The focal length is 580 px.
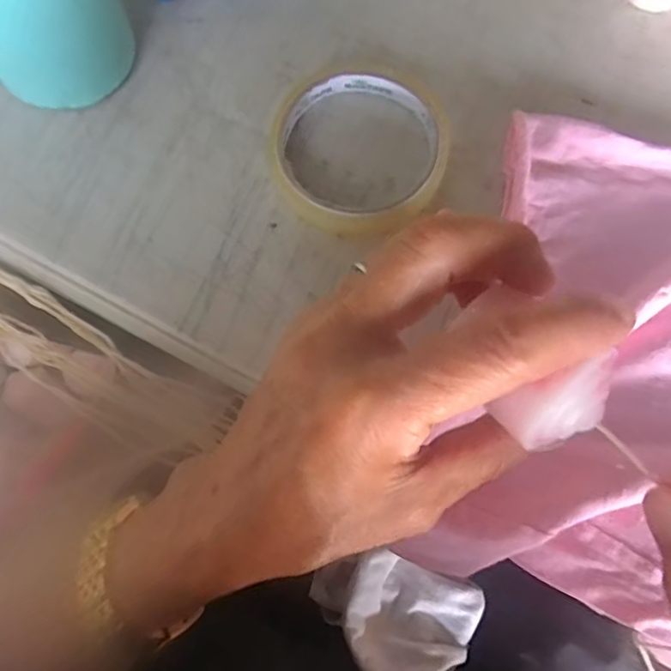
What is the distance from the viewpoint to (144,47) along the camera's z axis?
0.309 m

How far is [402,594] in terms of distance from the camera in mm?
379

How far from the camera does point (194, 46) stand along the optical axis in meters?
0.312

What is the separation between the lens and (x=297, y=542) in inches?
6.65

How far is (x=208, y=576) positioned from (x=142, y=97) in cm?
24.0

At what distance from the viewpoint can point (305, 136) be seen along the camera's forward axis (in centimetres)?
29.7

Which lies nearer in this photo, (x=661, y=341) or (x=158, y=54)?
(x=661, y=341)

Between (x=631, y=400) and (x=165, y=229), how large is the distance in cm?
22.9

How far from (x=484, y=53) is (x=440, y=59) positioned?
0.024 m

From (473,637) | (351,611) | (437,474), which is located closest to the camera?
(437,474)

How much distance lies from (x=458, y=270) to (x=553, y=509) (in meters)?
0.125

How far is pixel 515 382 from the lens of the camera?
5.76 inches

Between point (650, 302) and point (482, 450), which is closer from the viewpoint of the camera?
point (482, 450)

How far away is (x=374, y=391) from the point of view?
0.147 meters

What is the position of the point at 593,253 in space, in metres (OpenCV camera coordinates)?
(0.122, -0.039, 0.274)

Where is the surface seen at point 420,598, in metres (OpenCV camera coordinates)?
(0.054, 0.170, 0.375)

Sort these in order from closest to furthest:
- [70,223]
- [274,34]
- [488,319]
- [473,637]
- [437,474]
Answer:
1. [488,319]
2. [437,474]
3. [70,223]
4. [274,34]
5. [473,637]

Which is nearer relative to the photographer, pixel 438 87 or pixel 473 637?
pixel 438 87

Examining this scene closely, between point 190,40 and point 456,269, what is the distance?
0.776 feet

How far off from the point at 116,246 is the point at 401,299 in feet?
0.582

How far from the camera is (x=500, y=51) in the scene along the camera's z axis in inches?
12.38

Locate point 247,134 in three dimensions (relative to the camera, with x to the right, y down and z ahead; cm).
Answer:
(-4.5, -10.3, 29.9)

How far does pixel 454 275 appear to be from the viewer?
6.26 inches
